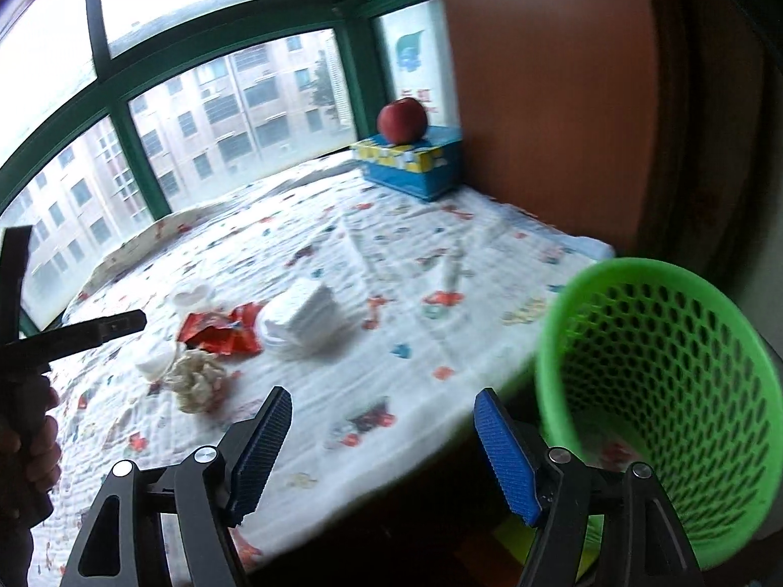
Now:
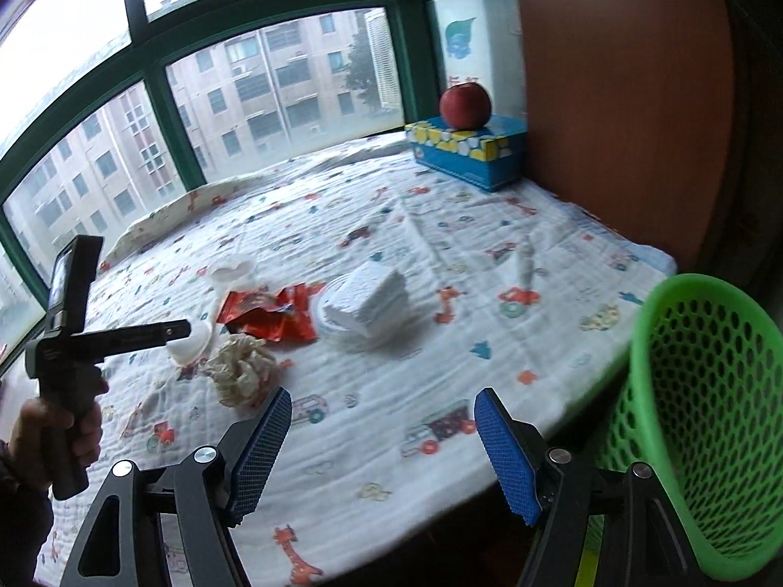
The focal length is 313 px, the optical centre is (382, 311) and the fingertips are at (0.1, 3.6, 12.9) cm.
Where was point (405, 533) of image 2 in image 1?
[329, 515]
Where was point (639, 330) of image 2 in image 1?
[553, 318]
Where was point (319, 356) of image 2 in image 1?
[263, 365]
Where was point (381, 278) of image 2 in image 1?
[310, 292]
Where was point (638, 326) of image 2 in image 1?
[549, 315]
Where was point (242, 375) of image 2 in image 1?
[195, 385]
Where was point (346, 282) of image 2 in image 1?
[282, 298]
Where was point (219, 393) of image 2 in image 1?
[179, 402]
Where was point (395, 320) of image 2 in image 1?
[325, 329]
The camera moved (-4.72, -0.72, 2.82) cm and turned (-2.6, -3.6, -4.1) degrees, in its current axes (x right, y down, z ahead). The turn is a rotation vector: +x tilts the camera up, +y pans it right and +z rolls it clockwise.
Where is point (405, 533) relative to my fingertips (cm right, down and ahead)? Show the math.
Same point in image 1: (329, 515)
Lens distortion: too large to triangulate
Depth ~ 15.1 cm
Right of the camera ~ 1.4 cm
Down from the camera ~ 13.2 cm
Offset = (right, down, depth) - fingertips = (1.4, 13.2, 15.1) - (0.1, 3.6, 12.9) = (1.3, 9.6, 2.2) cm
Would closing now pinch that exact spot? no
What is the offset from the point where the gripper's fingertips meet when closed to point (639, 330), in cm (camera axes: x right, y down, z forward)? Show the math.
Same point in image 1: (553, 318)
Lens distortion: too large to triangulate
Depth ~ 15.8 cm
Right of the camera ~ 17.4 cm
Down from the camera ~ 1.3 cm
Offset = (right, down, depth) - fingertips = (17.4, 1.3, 15.8) - (0.1, 3.6, 12.9) = (17.3, -2.3, 2.9) cm
Would closing now pinch that exact spot? no
